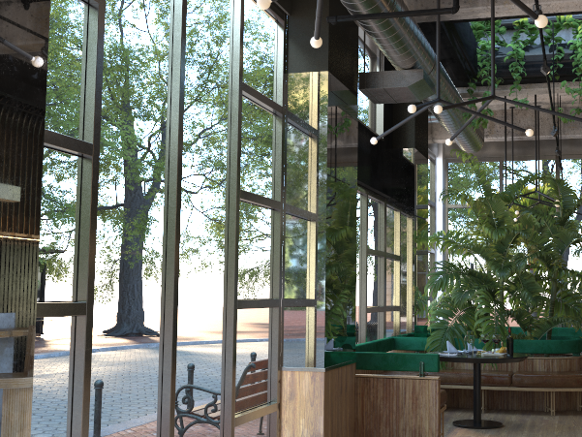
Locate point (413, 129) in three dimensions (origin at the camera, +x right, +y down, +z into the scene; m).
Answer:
(1.60, -1.16, 11.09)

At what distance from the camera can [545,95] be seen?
42.6ft

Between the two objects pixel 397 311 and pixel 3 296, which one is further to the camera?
pixel 397 311

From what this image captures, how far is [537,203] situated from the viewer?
13.5 metres

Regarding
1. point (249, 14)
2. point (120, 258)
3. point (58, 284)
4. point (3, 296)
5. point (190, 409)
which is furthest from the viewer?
point (249, 14)

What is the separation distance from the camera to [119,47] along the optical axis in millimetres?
4906

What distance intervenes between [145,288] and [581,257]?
10.8m

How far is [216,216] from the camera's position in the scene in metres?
6.15

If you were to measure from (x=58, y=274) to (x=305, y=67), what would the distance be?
3645mm

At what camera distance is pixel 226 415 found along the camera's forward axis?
6229mm

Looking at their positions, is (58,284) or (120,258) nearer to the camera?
(58,284)

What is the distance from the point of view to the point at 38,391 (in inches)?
164

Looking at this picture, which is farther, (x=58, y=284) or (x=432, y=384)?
(x=432, y=384)

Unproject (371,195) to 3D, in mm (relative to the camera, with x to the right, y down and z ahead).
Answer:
(974, -282, 10365)

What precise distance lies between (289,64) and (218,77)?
1352 millimetres

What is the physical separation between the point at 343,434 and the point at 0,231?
500 centimetres

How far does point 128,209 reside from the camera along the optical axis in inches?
196

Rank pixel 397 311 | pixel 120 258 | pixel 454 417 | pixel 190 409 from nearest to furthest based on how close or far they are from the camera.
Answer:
pixel 120 258
pixel 190 409
pixel 454 417
pixel 397 311

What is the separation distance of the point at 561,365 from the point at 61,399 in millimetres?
7424

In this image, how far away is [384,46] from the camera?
7329 millimetres

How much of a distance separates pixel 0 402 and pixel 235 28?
3.92 meters

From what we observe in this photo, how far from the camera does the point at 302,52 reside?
7390 mm

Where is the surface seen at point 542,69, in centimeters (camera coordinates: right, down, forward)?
(202, -120, 678)
